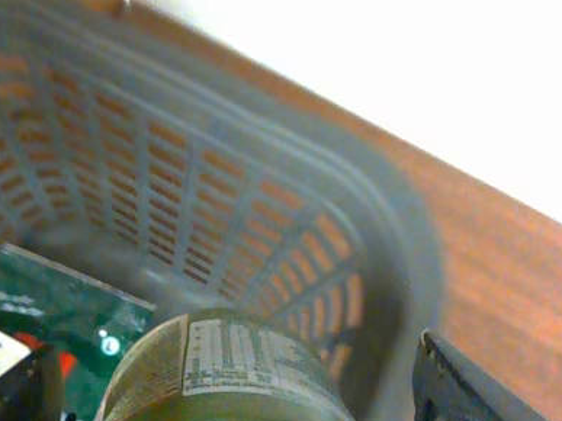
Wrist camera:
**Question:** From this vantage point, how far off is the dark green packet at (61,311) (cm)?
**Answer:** 38.4 cm

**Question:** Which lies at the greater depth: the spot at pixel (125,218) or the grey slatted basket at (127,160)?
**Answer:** The spot at pixel (125,218)

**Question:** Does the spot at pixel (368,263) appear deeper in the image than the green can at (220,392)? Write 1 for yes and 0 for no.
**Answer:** 1

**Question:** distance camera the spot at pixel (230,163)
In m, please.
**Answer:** 0.250 m

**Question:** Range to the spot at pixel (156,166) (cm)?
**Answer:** 28.7 cm

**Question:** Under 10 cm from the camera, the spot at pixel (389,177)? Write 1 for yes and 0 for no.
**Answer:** 0

